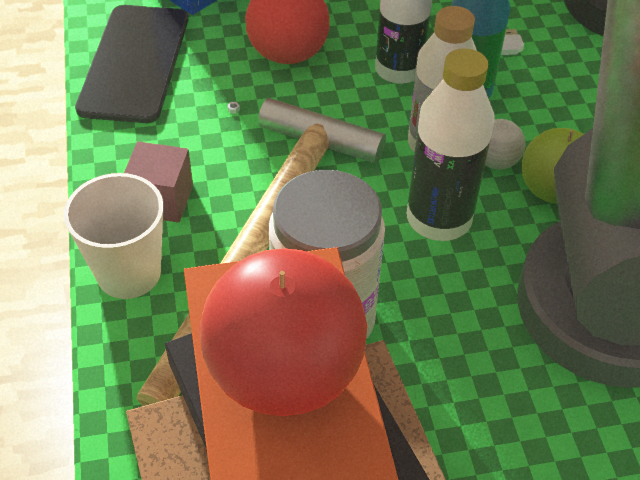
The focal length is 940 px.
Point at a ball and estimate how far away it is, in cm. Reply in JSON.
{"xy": [505, 145], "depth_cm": 77.9}
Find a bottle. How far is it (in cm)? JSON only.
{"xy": [451, 149], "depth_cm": 68.0}
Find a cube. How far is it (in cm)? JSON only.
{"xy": [164, 174], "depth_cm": 74.3}
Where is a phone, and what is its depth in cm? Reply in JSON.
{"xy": [133, 64], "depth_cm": 87.8}
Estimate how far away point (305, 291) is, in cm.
43.0
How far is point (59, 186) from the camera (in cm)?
201.5
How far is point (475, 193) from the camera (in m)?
0.731
